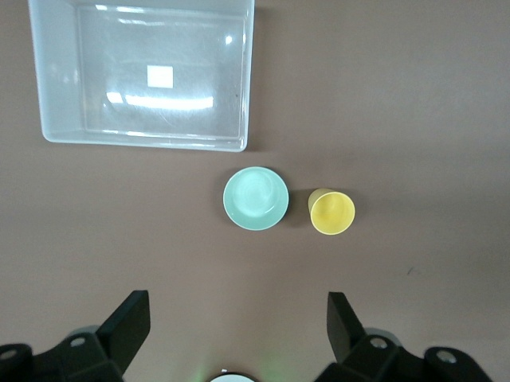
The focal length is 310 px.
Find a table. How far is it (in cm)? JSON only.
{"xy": [237, 318], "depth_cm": 66.4}
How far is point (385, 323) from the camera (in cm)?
67.3
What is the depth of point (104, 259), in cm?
62.8
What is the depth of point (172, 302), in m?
0.65
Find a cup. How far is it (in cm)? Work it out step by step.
Position in the image: (331, 212)
Endpoints: (309, 212), (355, 212)
Size in the image = 355 - 309 = 46 px
Physical size ≈ 8.2 cm
Depth = focal length · physical size / size in the image = 310 · 8.2 / 46 = 55.3 cm
